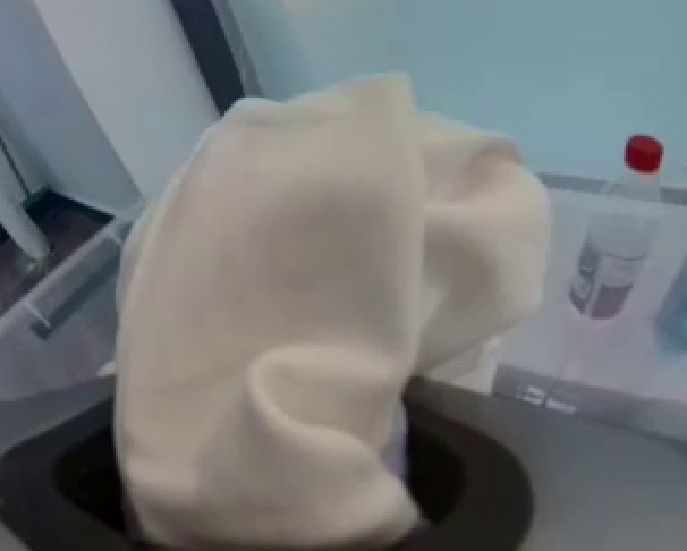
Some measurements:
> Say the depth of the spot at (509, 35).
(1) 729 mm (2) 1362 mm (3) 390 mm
3
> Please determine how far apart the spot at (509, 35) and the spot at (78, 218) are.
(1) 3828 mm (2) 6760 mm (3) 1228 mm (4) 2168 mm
3
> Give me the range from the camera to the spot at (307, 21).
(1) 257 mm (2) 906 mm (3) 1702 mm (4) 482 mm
4
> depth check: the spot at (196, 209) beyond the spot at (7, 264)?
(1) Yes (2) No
2
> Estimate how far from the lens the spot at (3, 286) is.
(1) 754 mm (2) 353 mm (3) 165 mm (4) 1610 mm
1
